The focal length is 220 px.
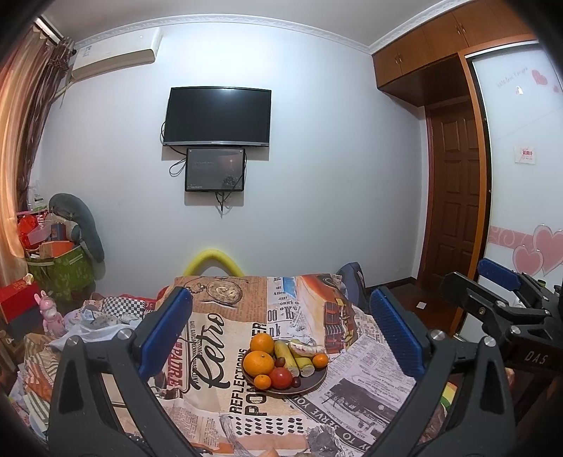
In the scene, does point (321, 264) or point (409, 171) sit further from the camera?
point (409, 171)

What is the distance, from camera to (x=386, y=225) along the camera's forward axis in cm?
189.8

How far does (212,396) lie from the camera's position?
317mm

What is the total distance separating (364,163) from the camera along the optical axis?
1719mm

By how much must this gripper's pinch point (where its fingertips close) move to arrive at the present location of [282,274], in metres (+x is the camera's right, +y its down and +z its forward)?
(0.003, 0.339, 1.528)

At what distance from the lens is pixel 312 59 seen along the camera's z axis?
1.44 metres

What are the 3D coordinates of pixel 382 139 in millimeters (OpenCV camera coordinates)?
(930, -816, 1747)

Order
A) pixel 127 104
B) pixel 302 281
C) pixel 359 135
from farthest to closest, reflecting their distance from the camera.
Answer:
pixel 359 135 → pixel 127 104 → pixel 302 281

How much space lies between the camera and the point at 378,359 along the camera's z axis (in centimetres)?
43.4

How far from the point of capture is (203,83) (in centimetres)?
124.9

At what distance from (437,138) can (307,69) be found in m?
1.49

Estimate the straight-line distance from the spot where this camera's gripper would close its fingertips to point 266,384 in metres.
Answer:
0.34

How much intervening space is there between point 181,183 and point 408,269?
2.38 metres

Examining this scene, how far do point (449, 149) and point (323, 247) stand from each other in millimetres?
1629

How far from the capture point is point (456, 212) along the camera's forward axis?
1587mm

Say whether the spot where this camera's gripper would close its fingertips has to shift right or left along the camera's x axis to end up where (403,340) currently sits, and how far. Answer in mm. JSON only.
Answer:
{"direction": "right", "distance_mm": 52}

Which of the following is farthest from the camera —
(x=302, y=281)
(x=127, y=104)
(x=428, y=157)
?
(x=428, y=157)

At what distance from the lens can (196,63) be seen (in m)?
1.20

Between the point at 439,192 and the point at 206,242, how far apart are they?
2.21 metres

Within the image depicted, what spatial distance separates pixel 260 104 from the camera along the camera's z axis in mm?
1342

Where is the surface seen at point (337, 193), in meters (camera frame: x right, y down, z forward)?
(0.439, -0.265, 1.683)

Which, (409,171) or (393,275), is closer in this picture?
(409,171)

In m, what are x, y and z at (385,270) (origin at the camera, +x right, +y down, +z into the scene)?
(1.043, 0.441, 1.996)

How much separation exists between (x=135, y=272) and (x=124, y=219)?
0.41 m

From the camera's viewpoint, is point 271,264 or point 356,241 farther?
point 356,241

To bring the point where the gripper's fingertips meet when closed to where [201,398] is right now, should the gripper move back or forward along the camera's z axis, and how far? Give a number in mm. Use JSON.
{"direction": "forward", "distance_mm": 176}

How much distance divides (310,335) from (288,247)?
3.591 ft
